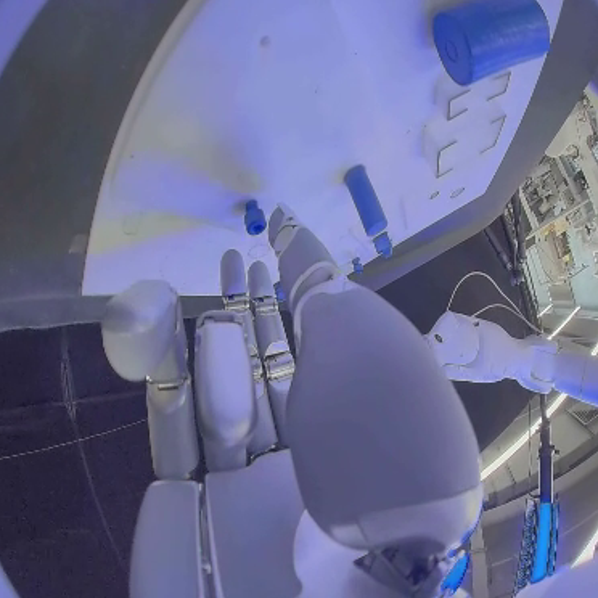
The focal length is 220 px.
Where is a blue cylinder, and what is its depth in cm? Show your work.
Position in the image: (368, 206)
Endpoints: (352, 168), (379, 232)
Size in the image = √((379 − 352)² + (232 − 168)²) = 69 px
Real size ≈ 4.3 cm
Distance from the camera = focal length × real size ÷ size in the image = 220 × 4.3 ÷ 69 = 13.7 cm
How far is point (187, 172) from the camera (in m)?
0.099
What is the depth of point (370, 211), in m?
0.130
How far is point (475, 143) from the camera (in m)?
0.131
